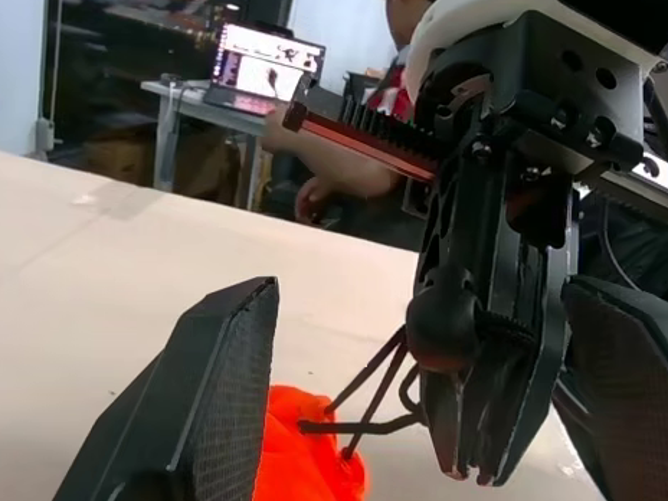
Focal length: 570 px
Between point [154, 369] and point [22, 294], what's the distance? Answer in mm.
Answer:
351mm
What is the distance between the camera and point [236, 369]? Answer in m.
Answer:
0.075m
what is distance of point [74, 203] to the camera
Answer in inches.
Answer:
21.2in
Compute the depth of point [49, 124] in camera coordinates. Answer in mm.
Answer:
1210mm
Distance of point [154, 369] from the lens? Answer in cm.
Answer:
7.1cm
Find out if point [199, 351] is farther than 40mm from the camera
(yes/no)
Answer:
Yes
